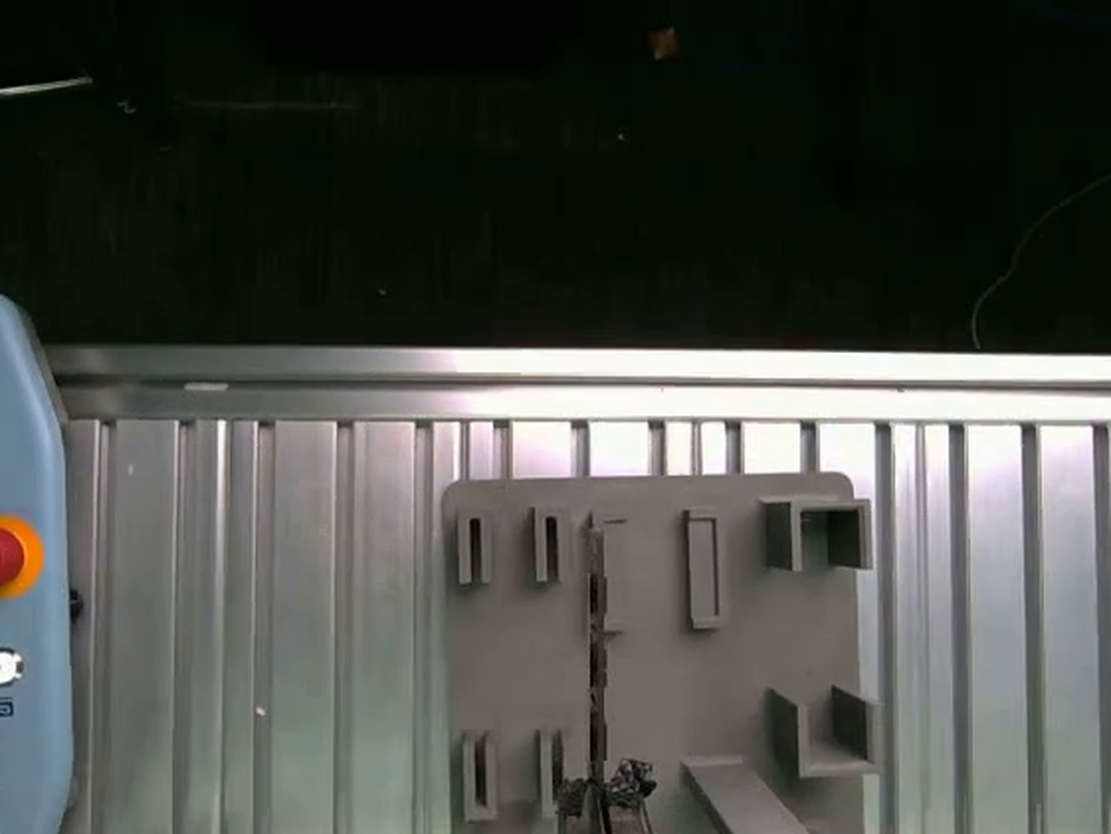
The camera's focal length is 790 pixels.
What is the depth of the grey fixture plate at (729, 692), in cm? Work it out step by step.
Real size ≈ 20.5 cm
Edges: (450, 684), (858, 673)
Size in the image = √((858 − 450)² + (684 − 673)²) = 408 px
Distance = focal length × real size / size in the image = 790 × 20.5 / 408 = 39.7 cm
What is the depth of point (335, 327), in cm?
123.1
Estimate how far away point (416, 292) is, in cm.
123.7
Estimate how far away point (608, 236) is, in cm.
125.2
